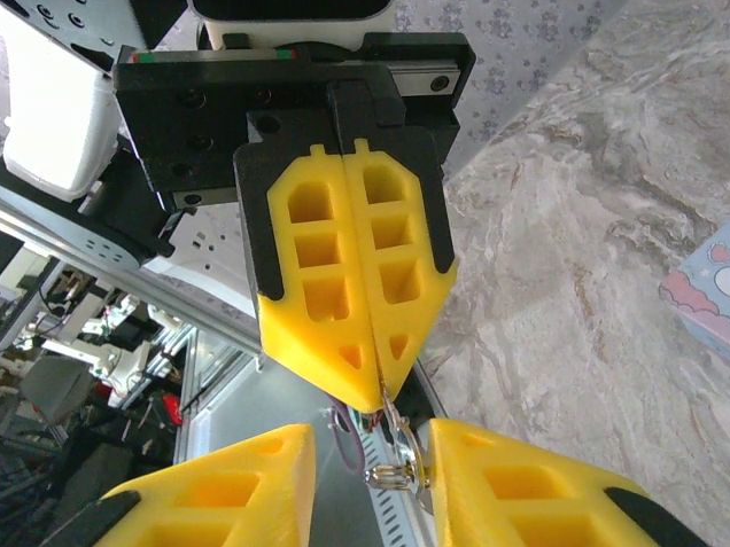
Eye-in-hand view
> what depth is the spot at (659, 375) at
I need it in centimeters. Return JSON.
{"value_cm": 38}
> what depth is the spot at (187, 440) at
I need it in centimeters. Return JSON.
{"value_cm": 93}
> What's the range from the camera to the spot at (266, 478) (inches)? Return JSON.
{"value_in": 3}
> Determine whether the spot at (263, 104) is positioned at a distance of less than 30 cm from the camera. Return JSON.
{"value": true}
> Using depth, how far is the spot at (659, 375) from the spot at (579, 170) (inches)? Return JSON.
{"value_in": 11}
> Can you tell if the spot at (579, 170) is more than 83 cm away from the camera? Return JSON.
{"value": false}
